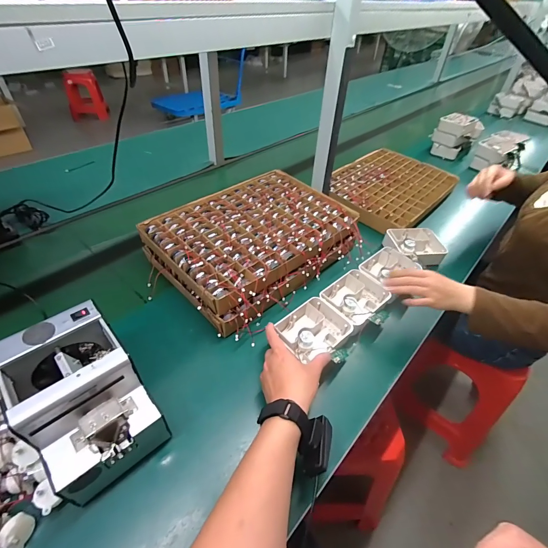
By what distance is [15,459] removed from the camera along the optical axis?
37.4cm

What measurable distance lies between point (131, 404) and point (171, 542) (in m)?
0.167

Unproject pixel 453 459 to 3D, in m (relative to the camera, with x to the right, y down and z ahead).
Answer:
(0.622, 0.642, 1.076)

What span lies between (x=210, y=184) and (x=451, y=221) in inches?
48.87

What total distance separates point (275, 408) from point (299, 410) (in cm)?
3.1

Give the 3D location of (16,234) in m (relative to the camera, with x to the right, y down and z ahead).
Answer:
(-0.618, -0.096, 0.747)

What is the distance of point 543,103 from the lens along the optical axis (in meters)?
1.539

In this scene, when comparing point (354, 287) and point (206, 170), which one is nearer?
point (354, 287)

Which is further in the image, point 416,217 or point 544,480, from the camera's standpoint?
point 544,480

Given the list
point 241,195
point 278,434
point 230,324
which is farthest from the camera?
point 241,195

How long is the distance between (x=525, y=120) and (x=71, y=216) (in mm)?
2145

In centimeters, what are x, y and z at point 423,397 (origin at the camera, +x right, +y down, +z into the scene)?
(60.8, 50.3, 126.6)

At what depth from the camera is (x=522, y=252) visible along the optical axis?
69.4 centimetres

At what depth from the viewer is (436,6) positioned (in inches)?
34.50

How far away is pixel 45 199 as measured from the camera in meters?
0.915

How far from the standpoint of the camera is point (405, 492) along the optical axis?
103.9 cm

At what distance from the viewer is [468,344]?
2.729 ft

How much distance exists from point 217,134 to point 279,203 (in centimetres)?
45.3

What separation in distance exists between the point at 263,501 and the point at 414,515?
1002 mm

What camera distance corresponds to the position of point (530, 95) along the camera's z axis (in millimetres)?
1618

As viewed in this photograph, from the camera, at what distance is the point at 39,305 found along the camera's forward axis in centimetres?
60.4

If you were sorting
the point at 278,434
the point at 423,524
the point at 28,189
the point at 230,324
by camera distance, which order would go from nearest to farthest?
1. the point at 278,434
2. the point at 230,324
3. the point at 28,189
4. the point at 423,524

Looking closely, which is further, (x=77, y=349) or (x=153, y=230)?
(x=153, y=230)
